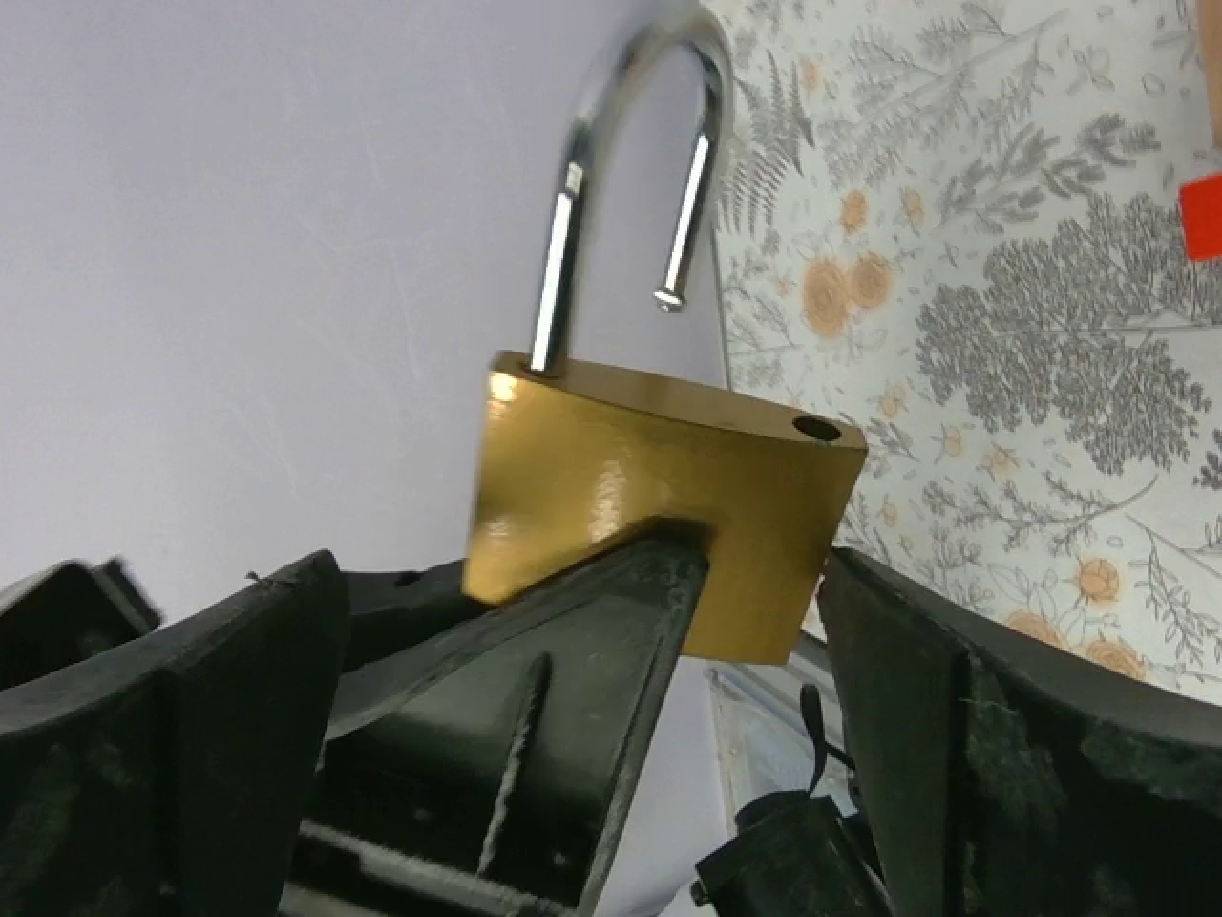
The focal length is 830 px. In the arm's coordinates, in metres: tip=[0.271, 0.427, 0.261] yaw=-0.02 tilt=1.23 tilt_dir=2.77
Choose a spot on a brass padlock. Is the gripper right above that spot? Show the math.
Brass padlock: at (623, 449)
Going straight down, the gripper lands at: (583, 569)
Error right in the image ≈ -0.001 m
Error up in the image ≈ 0.022 m
Image right, in the arm's axes = (cos(yaw), sin(yaw)) = (cos(-0.02), sin(-0.02)) = (1.000, -0.020)
Image up, in the arm's axes = (-sin(yaw), cos(yaw)) = (0.020, 1.000)
Move = error right × image right + error up × image up = -0.001 × (1.000, -0.020) + 0.022 × (0.020, 1.000) = (-0.001, 0.022) m
New position = tip + move = (0.271, 0.427) + (-0.001, 0.022) = (0.270, 0.449) m
Length of the move = √((-0.001)² + 0.022²) = 0.022 m
Lined up (within 0.02 m)? 0.022 ≥ 0.02, so no
